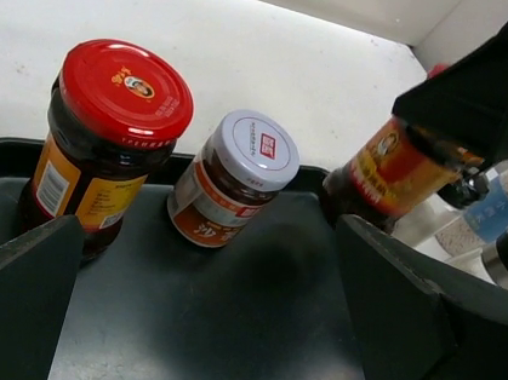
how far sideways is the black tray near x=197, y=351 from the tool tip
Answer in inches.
0.5 inches to the left
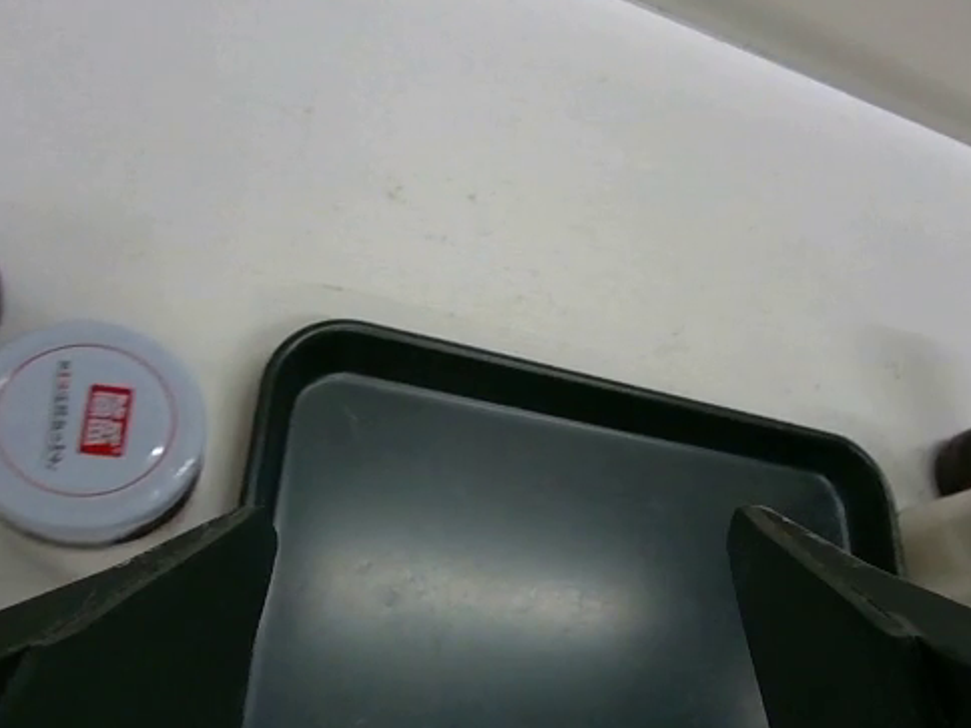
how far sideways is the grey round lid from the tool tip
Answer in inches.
4.6 inches to the left
